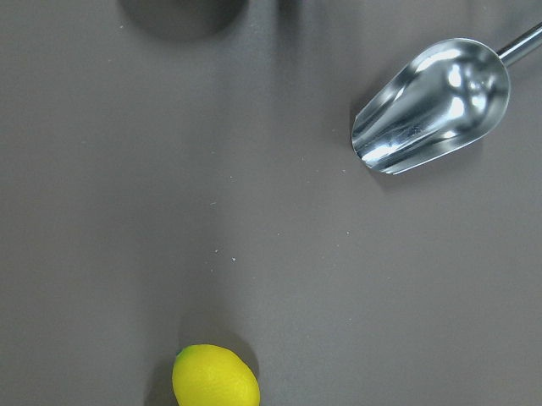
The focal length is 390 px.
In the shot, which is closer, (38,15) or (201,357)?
(201,357)

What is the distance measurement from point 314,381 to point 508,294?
211 mm

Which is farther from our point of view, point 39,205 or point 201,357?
point 39,205

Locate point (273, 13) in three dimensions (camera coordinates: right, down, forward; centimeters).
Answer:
(0.1, -19.0, 39.6)

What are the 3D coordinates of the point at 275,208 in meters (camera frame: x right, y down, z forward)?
(0.004, 0.007, 0.391)

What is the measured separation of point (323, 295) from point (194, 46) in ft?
0.924

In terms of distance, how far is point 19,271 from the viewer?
1.273 ft

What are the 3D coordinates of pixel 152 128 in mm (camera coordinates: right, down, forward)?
(-120, -74, 392)

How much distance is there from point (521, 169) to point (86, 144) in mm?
436

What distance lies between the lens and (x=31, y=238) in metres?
0.389

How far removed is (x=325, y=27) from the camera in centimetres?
39.6

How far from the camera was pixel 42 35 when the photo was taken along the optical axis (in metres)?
0.394

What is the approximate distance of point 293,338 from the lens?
389mm

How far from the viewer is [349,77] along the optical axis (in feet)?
1.294

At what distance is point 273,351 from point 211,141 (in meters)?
0.218

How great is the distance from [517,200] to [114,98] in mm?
417

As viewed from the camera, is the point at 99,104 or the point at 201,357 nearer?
the point at 201,357

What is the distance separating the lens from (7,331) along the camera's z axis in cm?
38.7

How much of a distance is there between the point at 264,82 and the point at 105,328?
293mm

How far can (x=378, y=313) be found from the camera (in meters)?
0.389

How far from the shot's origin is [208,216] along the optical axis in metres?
0.391
